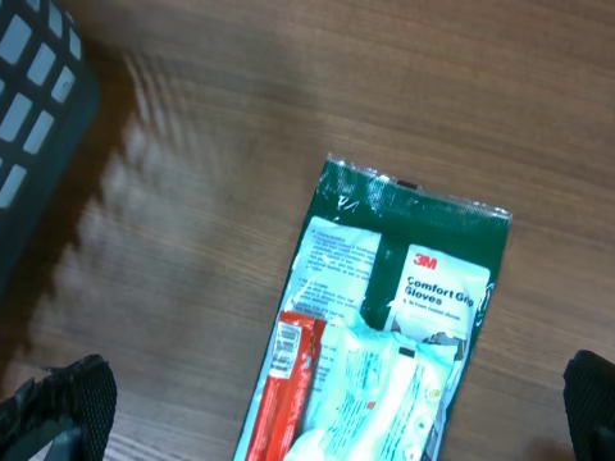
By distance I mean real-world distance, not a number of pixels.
- Give an estimate of the distance between the spot at pixel (290, 186) and the spot at pixel (131, 316).
- About 14.3 cm.
- Find the distance between the spot at pixel (58, 217) and the camera.
- Estimated at 31.7 cm.
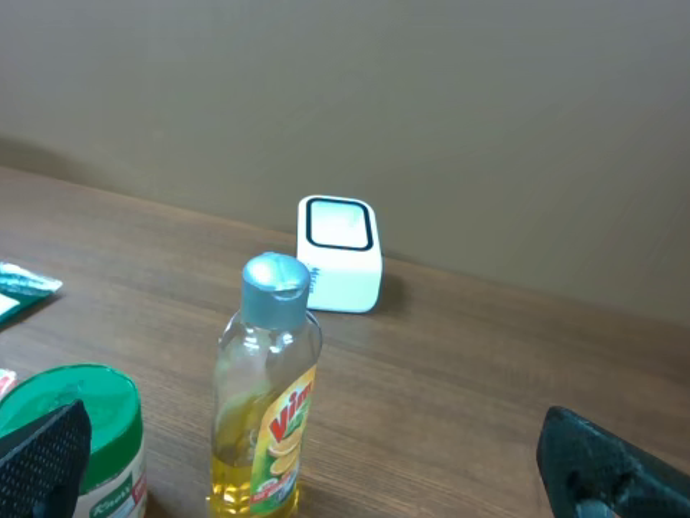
- Give an estimate of the distance between the spot at pixel (242, 71) and the spot at pixel (499, 468).
- About 52.0 cm.
- Find the distance between the spot at pixel (242, 71) and the camera.
- Estimated at 58.6 cm.
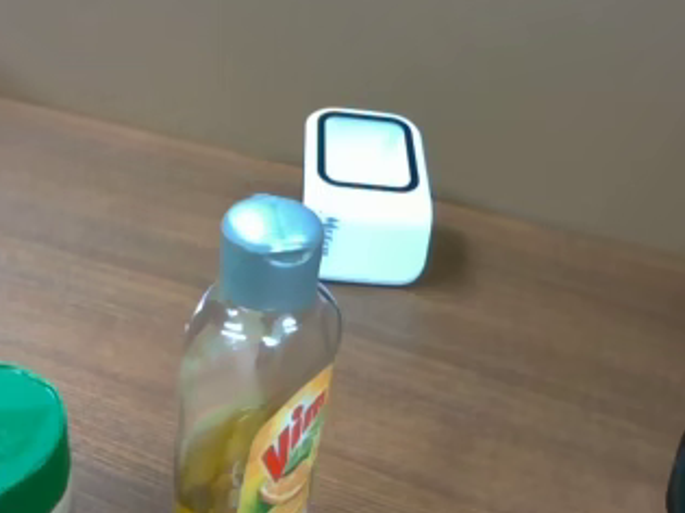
- Give an estimate of the distance between the spot at pixel (120, 401) and the spot at pixel (301, 490).
- About 15.5 cm.
- Find the distance between the spot at pixel (270, 81) and the camera.
- Estimated at 63.0 cm.
